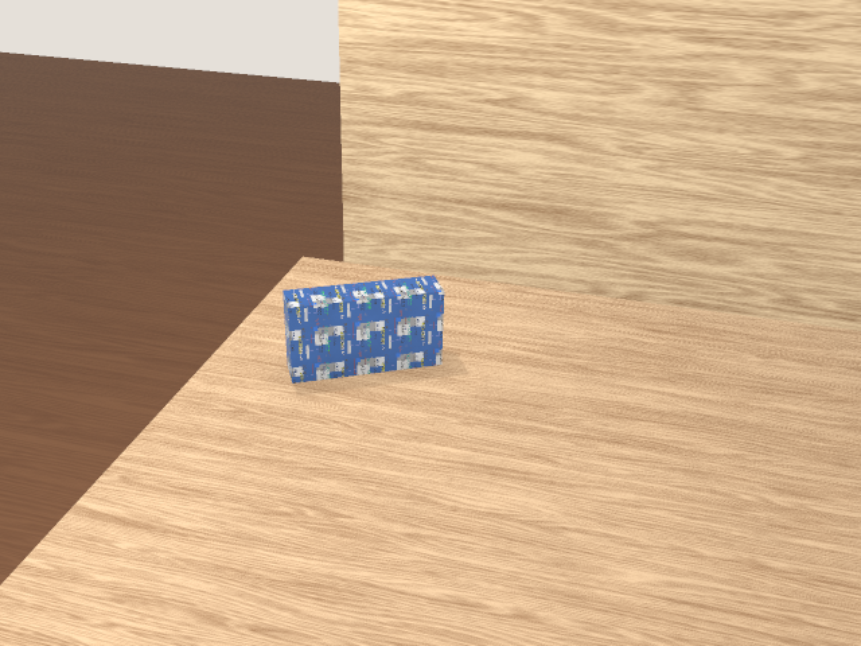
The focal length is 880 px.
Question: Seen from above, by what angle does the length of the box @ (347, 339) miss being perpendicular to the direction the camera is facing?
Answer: 16°

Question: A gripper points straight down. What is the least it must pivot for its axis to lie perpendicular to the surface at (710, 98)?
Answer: 90°

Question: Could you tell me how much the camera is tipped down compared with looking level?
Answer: 29°

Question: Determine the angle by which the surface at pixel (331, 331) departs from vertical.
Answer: 0°

